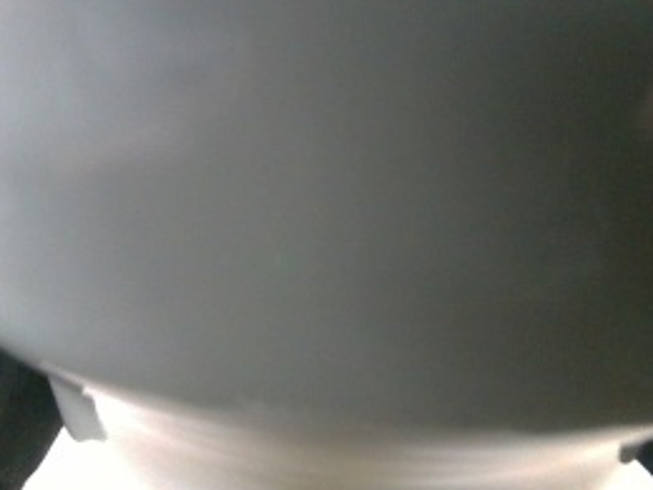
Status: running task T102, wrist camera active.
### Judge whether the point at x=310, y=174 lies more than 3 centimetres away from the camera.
Yes

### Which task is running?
The running task is T102.

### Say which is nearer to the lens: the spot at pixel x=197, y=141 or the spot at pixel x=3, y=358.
The spot at pixel x=197, y=141

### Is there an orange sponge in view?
No, there isn't one.

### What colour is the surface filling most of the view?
It is dark grey.

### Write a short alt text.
A blurry close-up of a smooth, dark surface with a curved lower edge above a bright area.

